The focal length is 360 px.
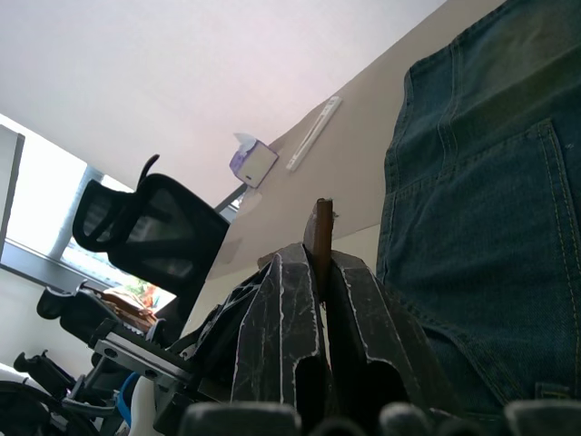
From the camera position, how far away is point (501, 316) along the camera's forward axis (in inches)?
8.24

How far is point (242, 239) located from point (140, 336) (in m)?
0.57

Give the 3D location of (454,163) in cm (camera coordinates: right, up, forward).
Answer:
(14.6, 4.5, 31.7)

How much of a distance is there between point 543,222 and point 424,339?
0.20 meters

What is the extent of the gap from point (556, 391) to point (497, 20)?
1.245ft

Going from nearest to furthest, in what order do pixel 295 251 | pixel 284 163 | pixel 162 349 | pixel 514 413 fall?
pixel 514 413 → pixel 295 251 → pixel 162 349 → pixel 284 163

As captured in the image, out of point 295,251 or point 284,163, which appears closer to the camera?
point 295,251

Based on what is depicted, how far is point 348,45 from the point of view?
0.83m

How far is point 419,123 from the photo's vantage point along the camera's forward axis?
0.40 meters

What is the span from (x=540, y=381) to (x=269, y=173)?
69.7 centimetres

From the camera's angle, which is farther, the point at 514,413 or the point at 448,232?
the point at 448,232

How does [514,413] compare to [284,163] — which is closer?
[514,413]

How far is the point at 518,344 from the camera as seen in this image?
0.19 meters

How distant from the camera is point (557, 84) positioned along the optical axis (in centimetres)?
26.7

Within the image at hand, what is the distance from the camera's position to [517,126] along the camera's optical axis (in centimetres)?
27.7

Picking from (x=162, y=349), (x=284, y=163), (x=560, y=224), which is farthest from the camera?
(x=284, y=163)

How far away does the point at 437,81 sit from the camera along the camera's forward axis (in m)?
0.42

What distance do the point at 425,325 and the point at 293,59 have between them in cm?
81.8

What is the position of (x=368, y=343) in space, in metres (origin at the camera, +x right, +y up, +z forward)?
(0.013, -0.022, 0.060)

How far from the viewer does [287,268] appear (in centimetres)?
7.8

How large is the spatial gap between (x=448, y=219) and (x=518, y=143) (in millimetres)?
76

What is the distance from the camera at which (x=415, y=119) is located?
415 millimetres

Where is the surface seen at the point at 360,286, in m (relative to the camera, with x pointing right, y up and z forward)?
(0.014, -0.015, 0.074)
